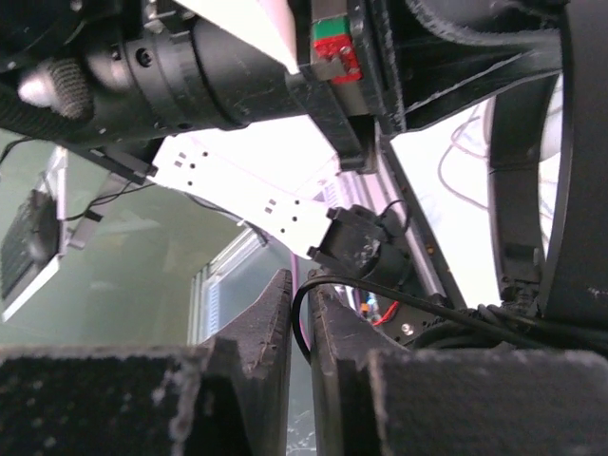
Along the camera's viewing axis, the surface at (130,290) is 137 cm out.
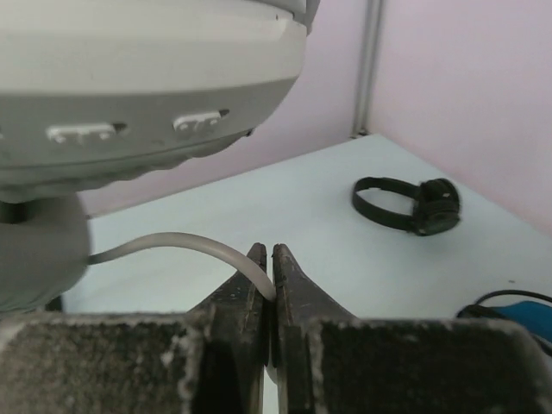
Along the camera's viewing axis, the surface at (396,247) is 58 cm out.
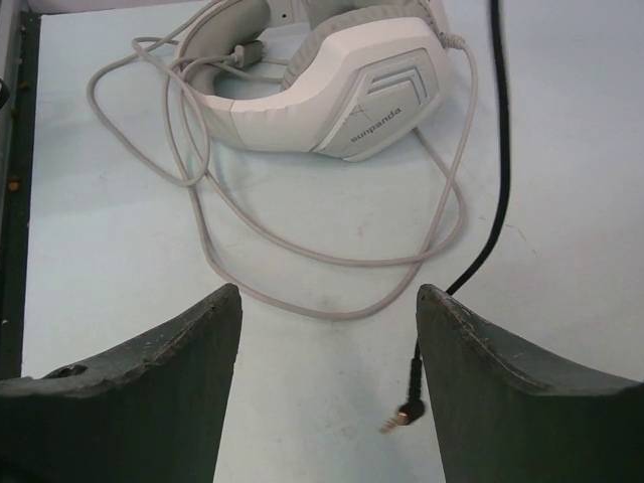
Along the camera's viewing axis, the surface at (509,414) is 7 cm out.
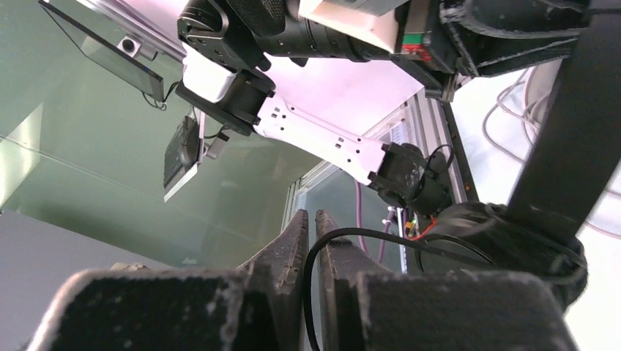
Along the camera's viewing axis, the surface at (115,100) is 130 cm out.
